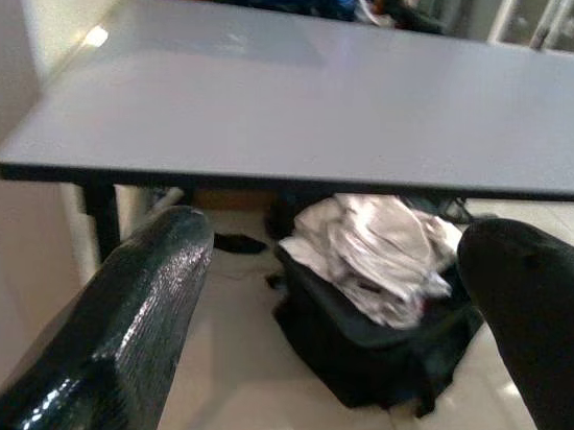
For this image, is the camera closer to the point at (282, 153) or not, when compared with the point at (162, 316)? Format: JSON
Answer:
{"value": false}
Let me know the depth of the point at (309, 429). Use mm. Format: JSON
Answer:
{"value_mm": 884}
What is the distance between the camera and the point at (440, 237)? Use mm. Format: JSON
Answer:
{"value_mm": 995}
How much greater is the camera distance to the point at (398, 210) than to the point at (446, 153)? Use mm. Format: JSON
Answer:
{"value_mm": 545}
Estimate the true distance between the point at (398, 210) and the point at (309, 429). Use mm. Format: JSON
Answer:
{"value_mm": 507}
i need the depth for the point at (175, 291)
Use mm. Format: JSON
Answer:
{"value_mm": 76}
